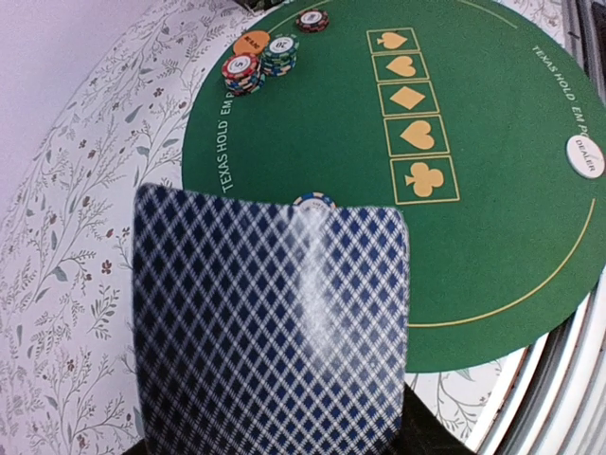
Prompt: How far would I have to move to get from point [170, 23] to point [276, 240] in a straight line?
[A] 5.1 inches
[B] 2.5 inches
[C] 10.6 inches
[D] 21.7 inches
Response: [D] 21.7 inches

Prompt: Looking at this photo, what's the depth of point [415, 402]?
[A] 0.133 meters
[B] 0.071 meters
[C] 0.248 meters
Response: [B] 0.071 meters

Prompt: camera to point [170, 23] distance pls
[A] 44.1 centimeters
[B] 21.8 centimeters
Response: [A] 44.1 centimeters

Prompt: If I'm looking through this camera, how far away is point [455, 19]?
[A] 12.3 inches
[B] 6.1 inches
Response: [A] 12.3 inches

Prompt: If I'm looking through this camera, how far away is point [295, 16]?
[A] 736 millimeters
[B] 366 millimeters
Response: [B] 366 millimeters

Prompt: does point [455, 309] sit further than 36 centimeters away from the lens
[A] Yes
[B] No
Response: [B] No

